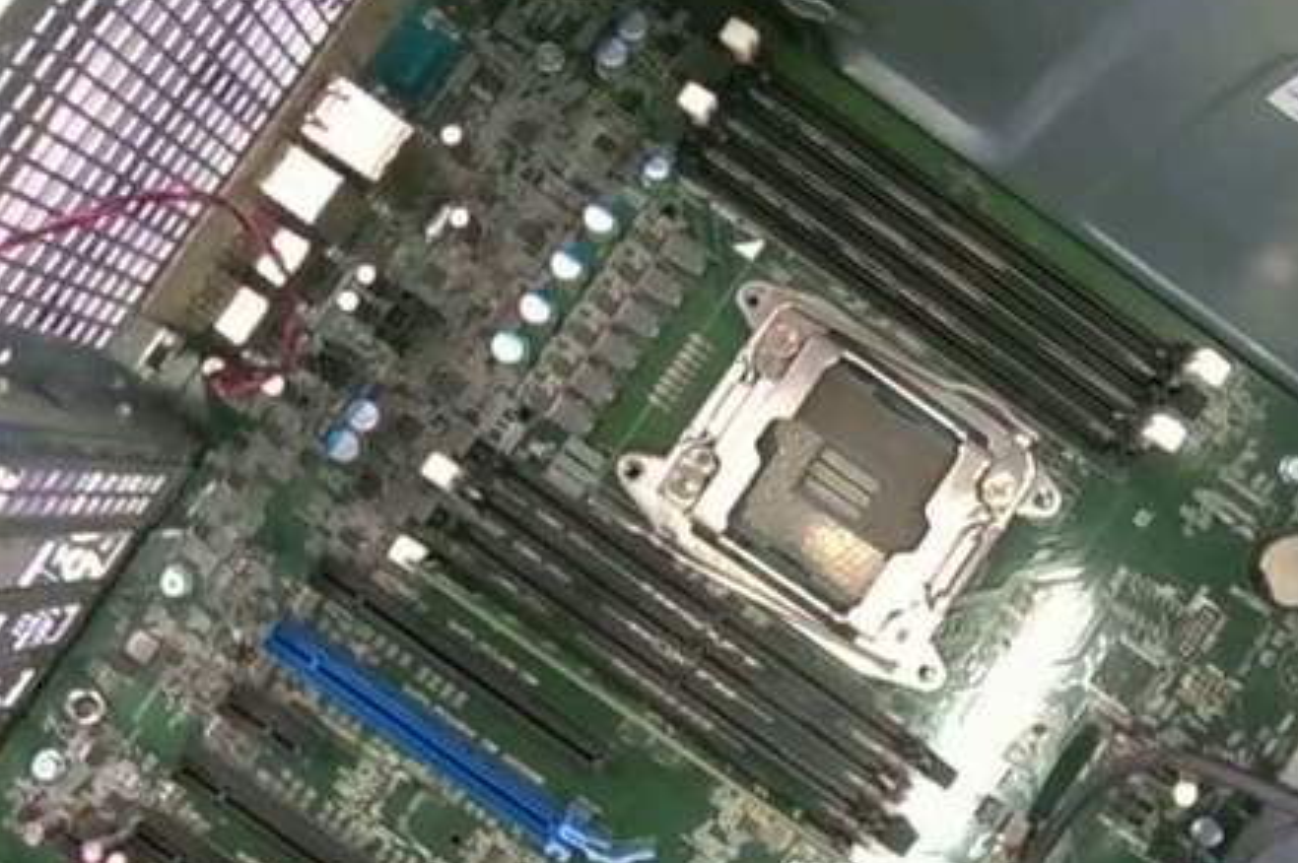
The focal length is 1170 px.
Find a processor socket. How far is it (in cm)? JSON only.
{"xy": [841, 480], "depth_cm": 31.2}
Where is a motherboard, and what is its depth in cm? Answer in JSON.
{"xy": [722, 500], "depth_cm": 30.5}
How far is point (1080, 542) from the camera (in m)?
0.315
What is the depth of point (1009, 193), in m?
0.317
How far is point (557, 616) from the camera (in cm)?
31.1
